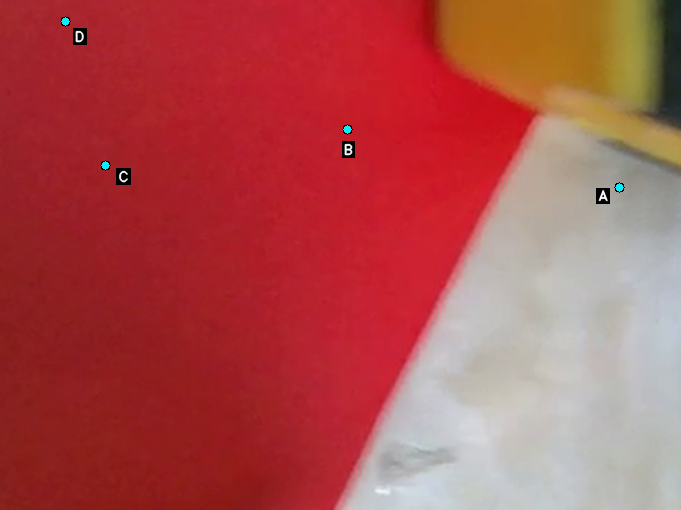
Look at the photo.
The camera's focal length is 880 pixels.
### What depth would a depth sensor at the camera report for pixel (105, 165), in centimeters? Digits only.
10.5

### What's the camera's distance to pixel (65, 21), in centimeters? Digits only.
10.2

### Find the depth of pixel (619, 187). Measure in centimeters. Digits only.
15.3

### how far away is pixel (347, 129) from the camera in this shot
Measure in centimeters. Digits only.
12.2

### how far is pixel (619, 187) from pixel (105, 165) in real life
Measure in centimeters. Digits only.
9.1

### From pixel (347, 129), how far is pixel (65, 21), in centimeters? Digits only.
3.8

